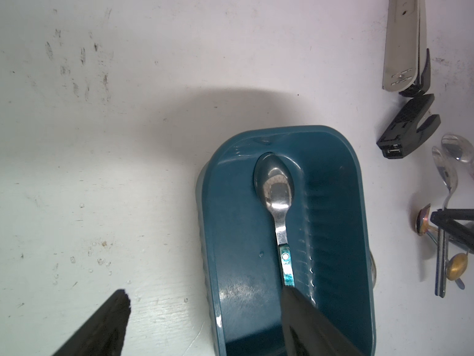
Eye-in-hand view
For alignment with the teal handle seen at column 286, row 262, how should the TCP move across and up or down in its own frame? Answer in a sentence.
To center the teal handle seen at column 286, row 262 on the tool axis, the gripper moves 89 mm right and 96 mm down.
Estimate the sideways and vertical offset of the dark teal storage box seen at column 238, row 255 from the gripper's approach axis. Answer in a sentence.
The in-plane displacement from the gripper axis to the dark teal storage box seen at column 238, row 255 amounts to 34 mm right and 84 mm down.
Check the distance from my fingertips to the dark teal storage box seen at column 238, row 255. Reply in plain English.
Around 141 mm to the dark teal storage box seen at column 238, row 255.
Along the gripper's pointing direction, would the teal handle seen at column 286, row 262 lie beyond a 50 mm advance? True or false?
true
